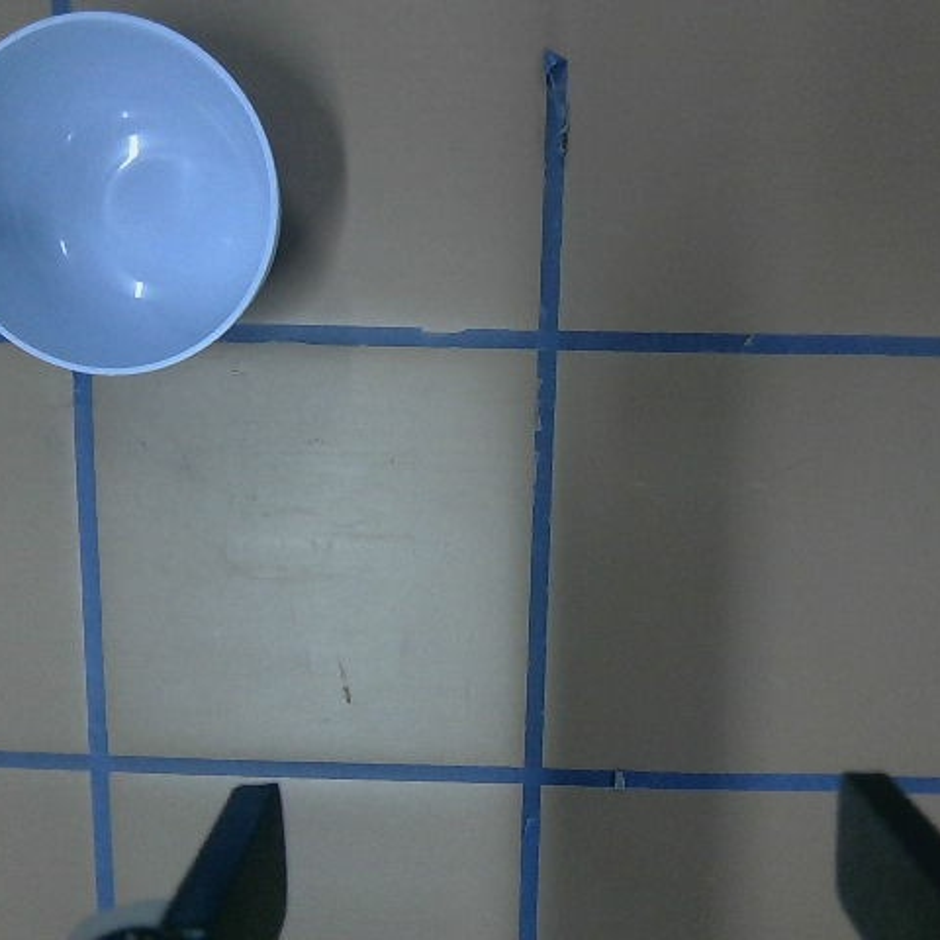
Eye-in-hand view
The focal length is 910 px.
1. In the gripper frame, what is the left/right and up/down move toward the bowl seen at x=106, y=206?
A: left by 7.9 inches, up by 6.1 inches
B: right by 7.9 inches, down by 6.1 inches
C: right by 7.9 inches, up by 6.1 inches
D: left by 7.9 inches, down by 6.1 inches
A: left by 7.9 inches, up by 6.1 inches
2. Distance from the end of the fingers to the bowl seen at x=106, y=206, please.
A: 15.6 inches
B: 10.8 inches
A: 15.6 inches
